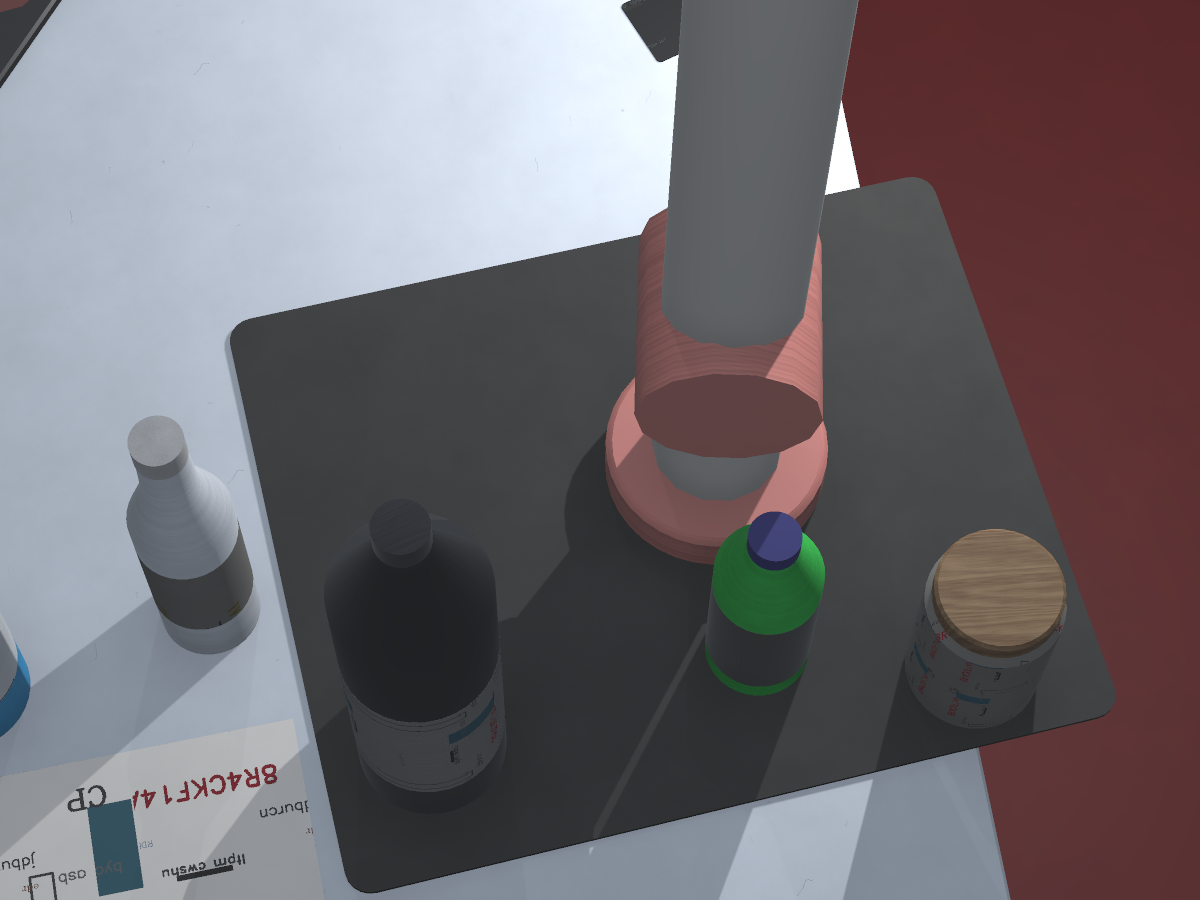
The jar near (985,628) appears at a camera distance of 1.45 m.
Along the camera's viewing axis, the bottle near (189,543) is 1.44 m out.
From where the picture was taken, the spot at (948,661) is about 1.47 m away.
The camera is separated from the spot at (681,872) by 1.51 m.
